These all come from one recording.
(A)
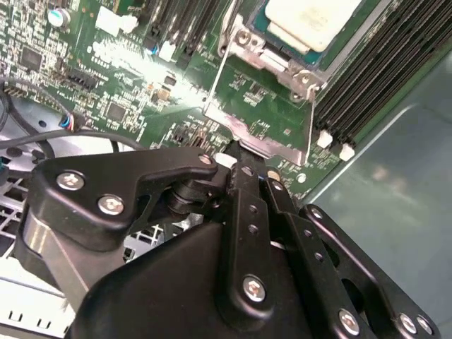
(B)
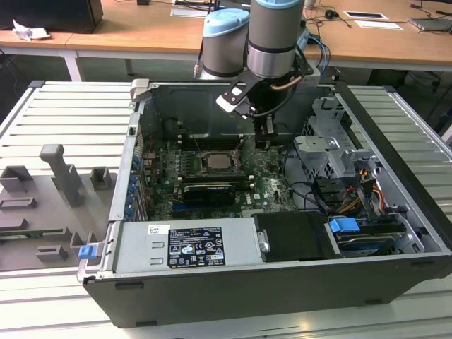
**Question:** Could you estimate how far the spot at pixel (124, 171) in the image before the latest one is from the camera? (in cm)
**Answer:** 8.3

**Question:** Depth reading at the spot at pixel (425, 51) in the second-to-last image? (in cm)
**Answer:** 16.8

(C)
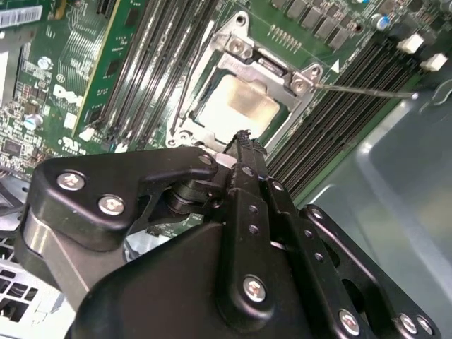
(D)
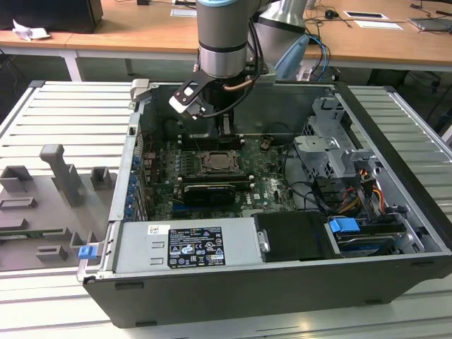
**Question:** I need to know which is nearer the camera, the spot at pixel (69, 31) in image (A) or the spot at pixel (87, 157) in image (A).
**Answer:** spot at pixel (87, 157) in image (A)

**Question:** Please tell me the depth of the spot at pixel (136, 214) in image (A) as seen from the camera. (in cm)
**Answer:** 7.3

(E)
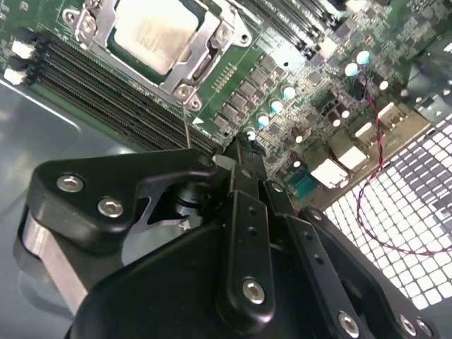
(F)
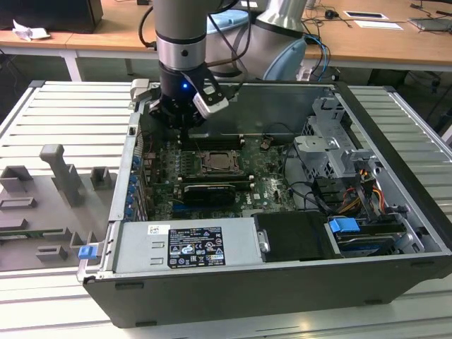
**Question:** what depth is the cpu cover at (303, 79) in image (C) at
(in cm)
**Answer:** 17.5

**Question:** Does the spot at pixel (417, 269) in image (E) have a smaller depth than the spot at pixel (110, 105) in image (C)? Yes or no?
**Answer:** yes

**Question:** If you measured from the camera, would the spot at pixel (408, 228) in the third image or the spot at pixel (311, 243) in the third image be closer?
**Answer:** spot at pixel (311, 243) in the third image

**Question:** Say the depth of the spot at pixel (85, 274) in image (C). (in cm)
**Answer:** 6.2

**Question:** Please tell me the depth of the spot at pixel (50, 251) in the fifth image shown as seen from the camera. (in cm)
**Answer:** 6.8

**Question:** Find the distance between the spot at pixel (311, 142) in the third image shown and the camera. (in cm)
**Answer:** 20.4

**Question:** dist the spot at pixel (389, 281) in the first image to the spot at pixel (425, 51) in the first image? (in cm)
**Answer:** 14.8

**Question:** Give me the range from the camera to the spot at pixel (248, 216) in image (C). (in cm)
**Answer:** 8.7

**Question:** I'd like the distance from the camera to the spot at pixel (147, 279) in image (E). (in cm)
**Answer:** 6.1

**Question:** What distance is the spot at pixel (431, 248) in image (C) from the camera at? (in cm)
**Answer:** 13.4

